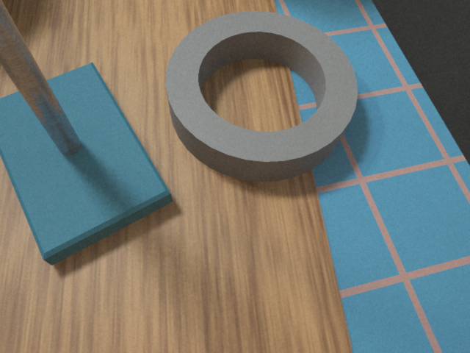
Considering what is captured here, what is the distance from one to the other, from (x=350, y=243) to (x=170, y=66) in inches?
5.70

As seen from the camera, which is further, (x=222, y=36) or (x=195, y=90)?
(x=222, y=36)

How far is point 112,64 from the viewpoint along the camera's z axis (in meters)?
0.26

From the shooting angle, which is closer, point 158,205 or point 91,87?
point 158,205

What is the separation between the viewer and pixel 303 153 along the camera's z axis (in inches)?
8.26

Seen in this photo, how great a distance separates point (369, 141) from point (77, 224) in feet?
0.58

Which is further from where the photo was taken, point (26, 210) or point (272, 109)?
point (272, 109)

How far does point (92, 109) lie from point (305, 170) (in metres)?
0.13

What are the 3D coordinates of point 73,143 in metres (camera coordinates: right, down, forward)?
(-0.085, -0.017, 0.206)

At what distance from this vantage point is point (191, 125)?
0.21 metres

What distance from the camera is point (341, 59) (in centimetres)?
24.2

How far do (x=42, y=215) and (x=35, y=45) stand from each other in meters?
0.14

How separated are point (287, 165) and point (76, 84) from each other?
13.5cm

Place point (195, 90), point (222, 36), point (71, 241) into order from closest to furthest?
point (71, 241) → point (195, 90) → point (222, 36)

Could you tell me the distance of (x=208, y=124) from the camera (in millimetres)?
215

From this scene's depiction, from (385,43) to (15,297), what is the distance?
11.13 inches

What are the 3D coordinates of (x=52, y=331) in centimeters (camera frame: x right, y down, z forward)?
(-8.7, 7.3, 18.6)

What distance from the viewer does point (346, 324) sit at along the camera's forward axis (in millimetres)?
194

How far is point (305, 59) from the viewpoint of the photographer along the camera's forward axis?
0.25 metres

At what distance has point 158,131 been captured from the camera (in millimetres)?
240

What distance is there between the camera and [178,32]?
0.28 meters

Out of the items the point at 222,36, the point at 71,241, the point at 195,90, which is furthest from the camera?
the point at 222,36

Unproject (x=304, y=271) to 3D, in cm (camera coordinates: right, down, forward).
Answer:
(3.6, 4.9, 20.5)
